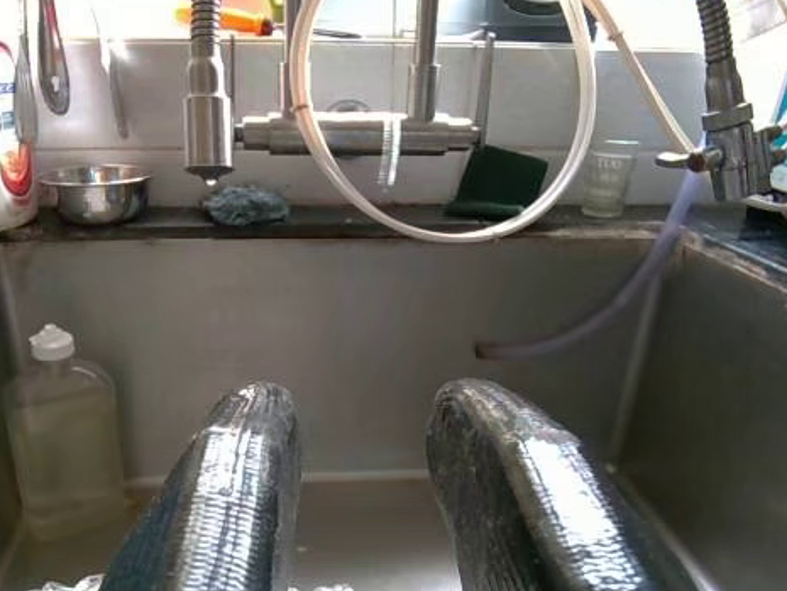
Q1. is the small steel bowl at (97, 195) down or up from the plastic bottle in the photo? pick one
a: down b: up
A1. b

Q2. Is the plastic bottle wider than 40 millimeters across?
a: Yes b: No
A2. a

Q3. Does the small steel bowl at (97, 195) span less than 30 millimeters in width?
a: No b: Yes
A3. a

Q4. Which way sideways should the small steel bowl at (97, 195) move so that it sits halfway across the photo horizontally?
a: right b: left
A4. a

